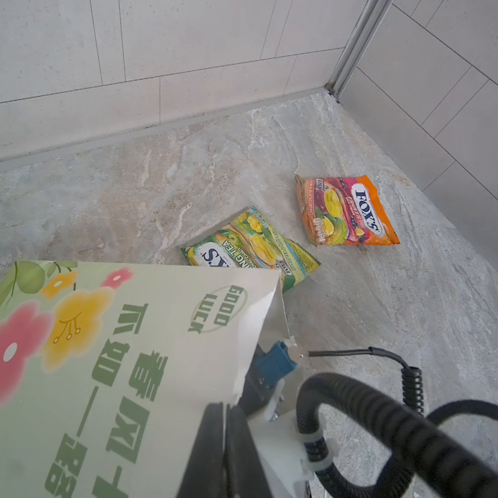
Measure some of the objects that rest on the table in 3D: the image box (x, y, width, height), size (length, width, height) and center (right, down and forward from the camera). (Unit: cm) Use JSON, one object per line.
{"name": "orange candy bag", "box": [296, 175, 103, 70], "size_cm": [15.4, 11.7, 3.8], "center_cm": [15.6, -5.6, 52.4]}

